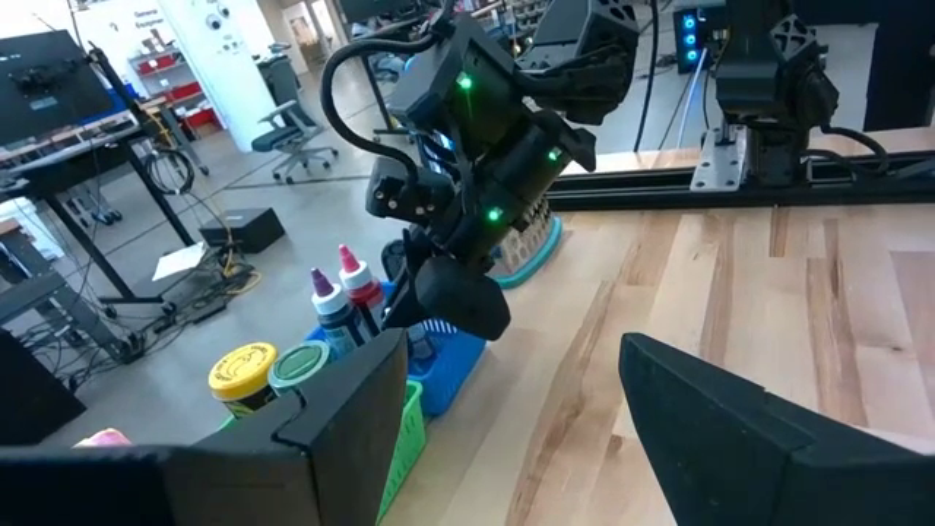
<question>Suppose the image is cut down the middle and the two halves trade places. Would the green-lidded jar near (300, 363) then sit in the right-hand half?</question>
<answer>yes</answer>
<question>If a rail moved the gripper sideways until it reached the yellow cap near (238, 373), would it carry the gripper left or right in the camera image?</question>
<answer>left</answer>
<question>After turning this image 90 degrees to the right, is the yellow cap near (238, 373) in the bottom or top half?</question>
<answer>top</answer>
